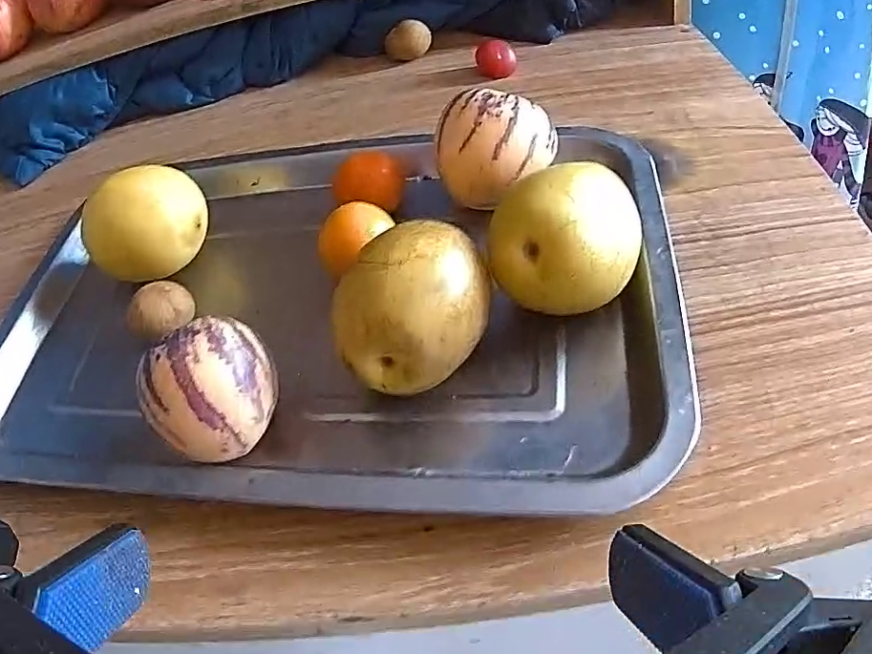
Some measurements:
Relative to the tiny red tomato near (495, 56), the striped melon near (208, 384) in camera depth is closer.
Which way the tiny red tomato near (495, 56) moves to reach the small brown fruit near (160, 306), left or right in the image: left.
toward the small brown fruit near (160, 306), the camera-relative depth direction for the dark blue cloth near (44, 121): closer
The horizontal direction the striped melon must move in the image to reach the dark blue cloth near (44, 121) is left.
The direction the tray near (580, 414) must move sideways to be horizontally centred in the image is left.
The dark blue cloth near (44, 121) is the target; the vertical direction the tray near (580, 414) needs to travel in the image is up.
